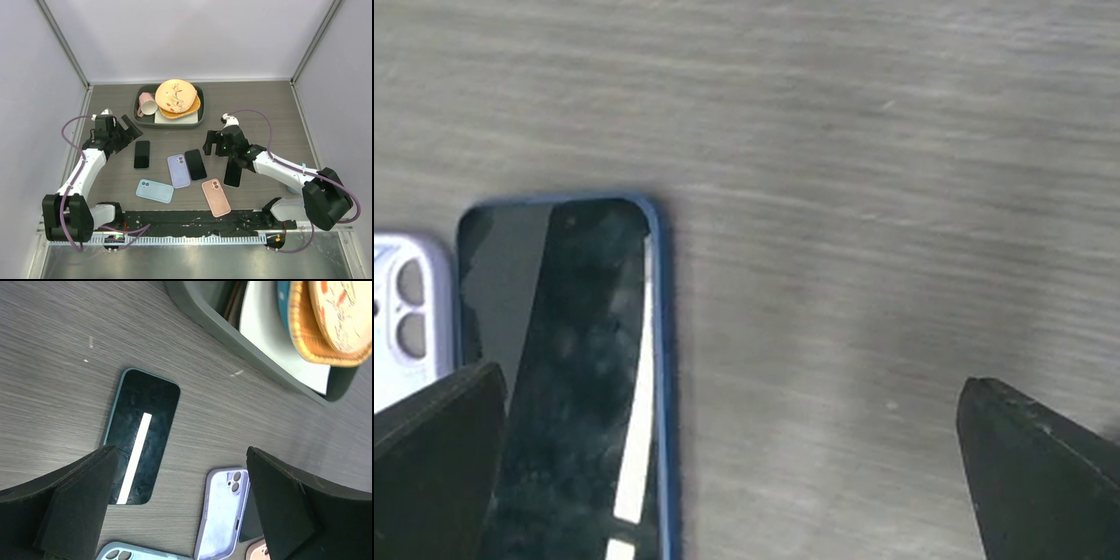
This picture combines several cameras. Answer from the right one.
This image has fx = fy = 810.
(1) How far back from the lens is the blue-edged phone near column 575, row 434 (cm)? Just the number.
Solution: 24.4
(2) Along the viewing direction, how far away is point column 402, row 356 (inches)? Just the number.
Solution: 10.6
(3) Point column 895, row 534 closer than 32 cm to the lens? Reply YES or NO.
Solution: YES.
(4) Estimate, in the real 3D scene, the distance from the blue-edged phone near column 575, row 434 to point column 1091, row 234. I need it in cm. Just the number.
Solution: 15.6
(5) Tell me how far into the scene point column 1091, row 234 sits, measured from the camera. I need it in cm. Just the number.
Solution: 20.5
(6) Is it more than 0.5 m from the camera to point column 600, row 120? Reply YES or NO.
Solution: NO.
